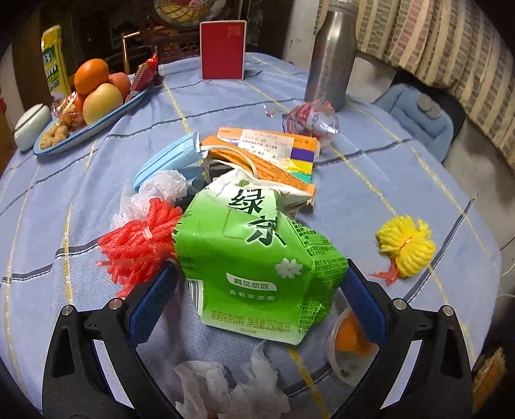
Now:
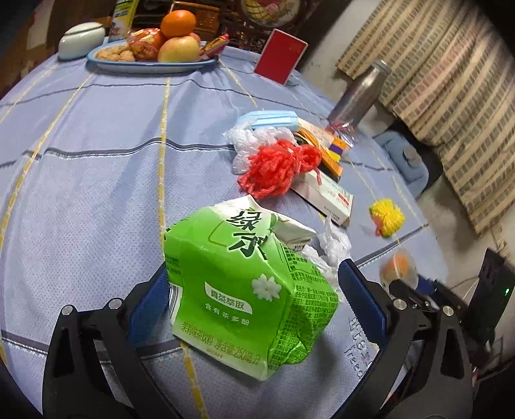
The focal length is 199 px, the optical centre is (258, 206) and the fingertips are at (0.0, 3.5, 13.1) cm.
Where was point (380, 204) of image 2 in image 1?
[391, 230]
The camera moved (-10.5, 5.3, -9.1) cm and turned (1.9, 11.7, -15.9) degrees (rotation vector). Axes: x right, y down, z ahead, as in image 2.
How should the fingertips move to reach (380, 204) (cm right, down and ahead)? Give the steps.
Match in image 1: (391, 230)
Lens distortion: too large to triangulate
Depth: about 24.6 cm
Right of the camera: about 17.5 cm
Down from the camera: about -0.3 cm
Offset = (right, down, depth) - fingertips = (17.5, -0.3, 24.6) - (0.0, 3.5, 13.1) = (17.5, -3.8, 11.5) cm
Is that point where the fingertips would close? no
